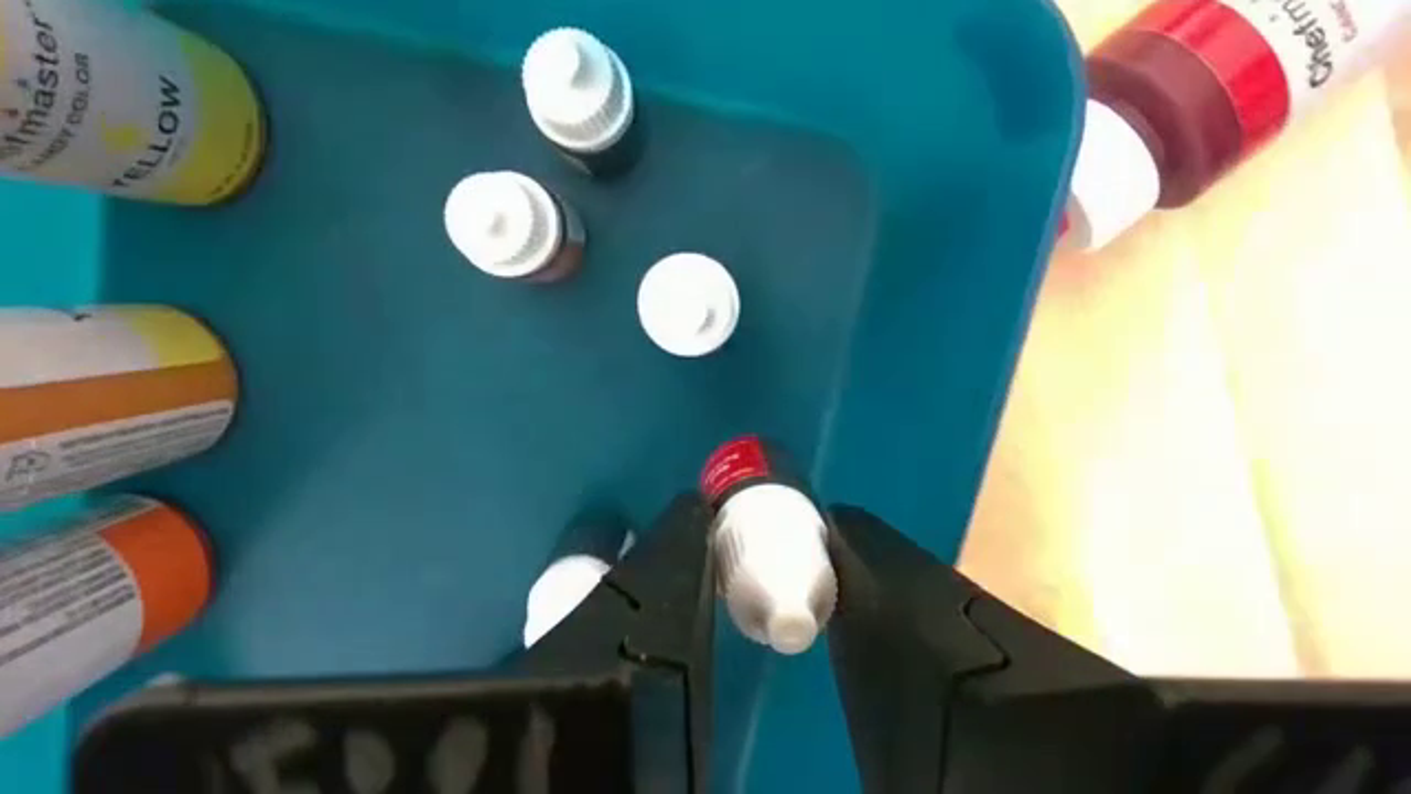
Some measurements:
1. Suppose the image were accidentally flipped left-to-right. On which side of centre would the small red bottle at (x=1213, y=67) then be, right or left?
Left
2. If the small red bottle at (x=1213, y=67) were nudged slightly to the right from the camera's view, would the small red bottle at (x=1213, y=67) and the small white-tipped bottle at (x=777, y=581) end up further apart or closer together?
Further apart
